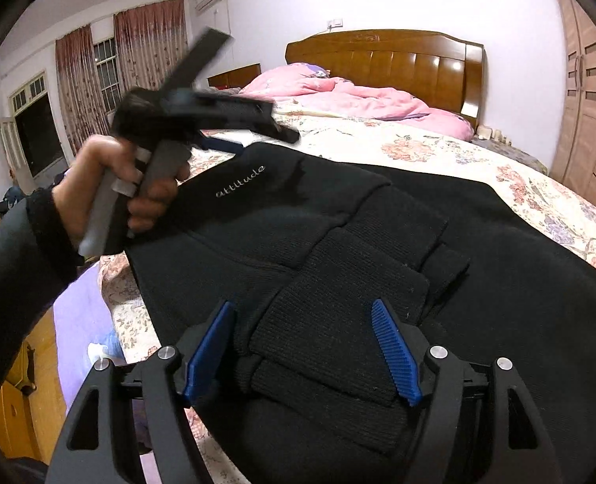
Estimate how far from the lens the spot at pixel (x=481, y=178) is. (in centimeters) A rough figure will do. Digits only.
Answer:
25
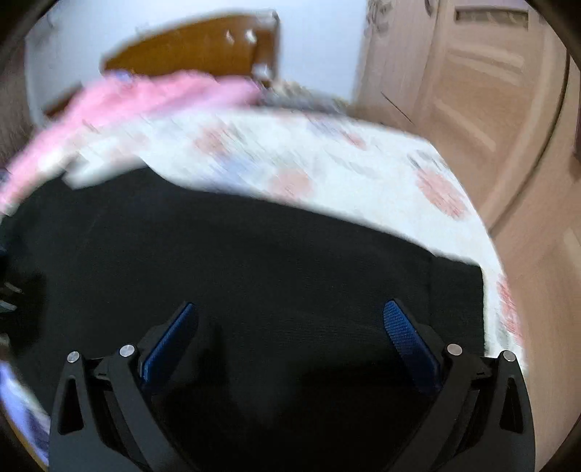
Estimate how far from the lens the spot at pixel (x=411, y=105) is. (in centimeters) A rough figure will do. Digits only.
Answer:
47
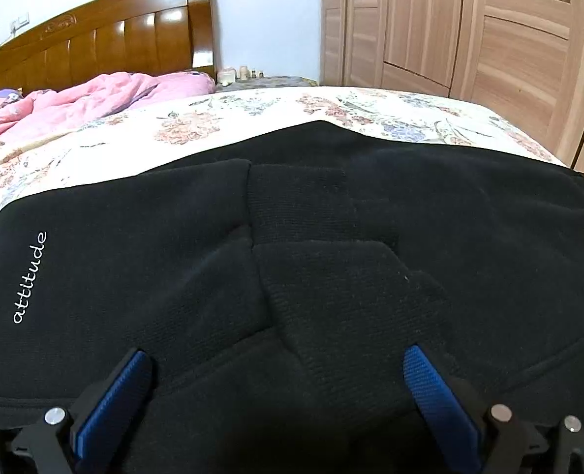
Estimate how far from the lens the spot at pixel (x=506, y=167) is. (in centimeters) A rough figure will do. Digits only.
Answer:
22
